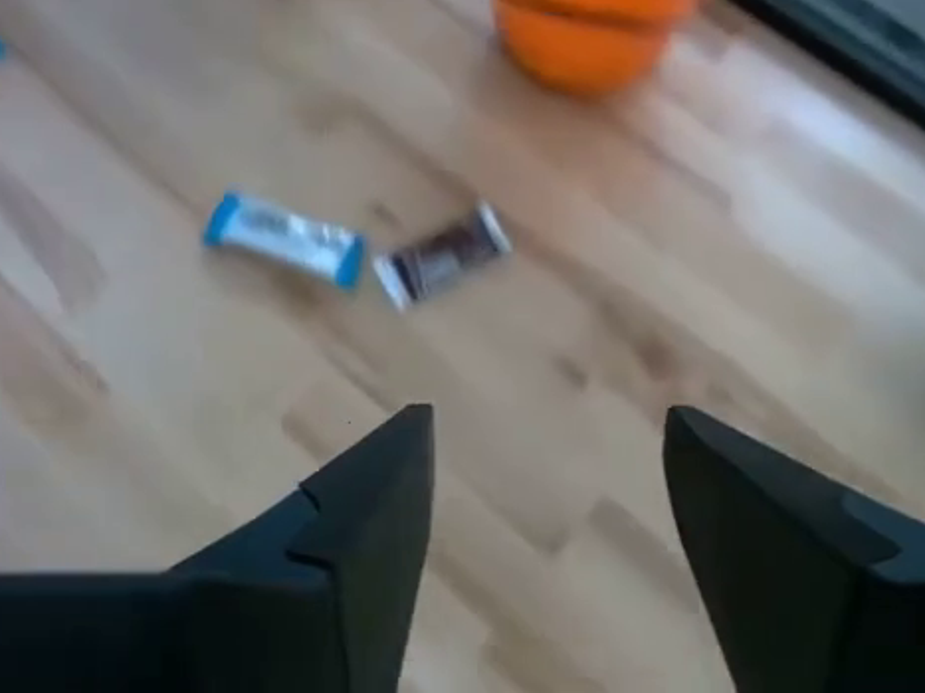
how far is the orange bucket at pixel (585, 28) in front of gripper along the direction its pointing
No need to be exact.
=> Around 11 inches.
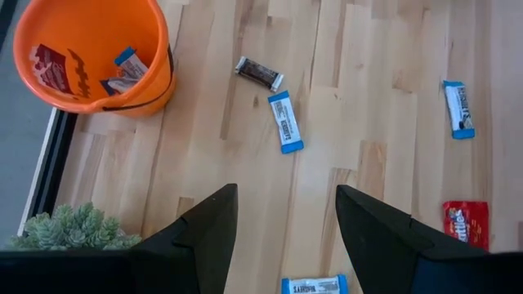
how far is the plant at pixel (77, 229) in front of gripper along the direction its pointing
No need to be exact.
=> Around 6 inches.
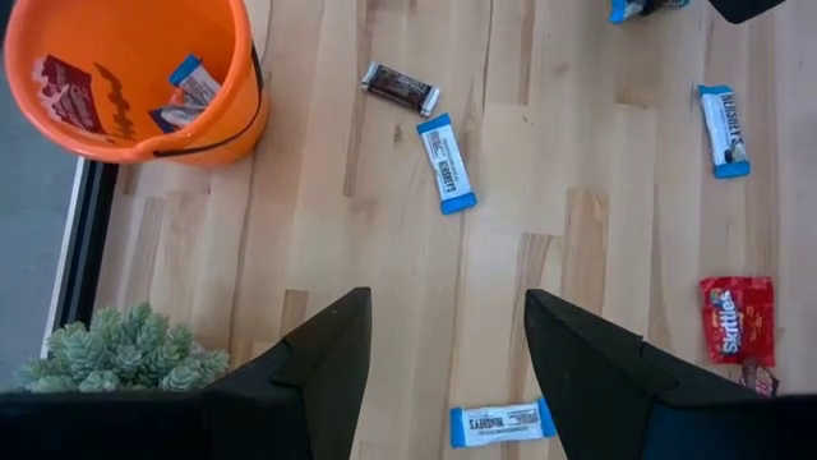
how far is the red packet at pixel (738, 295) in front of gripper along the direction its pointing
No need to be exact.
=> Around 10 inches.
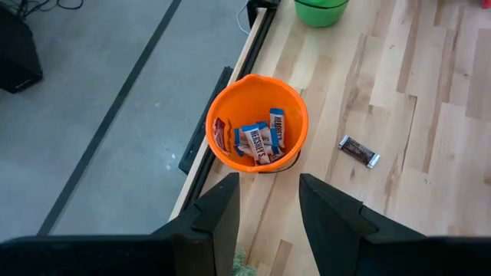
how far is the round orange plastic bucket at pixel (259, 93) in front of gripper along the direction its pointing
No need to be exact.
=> Around 15 inches.
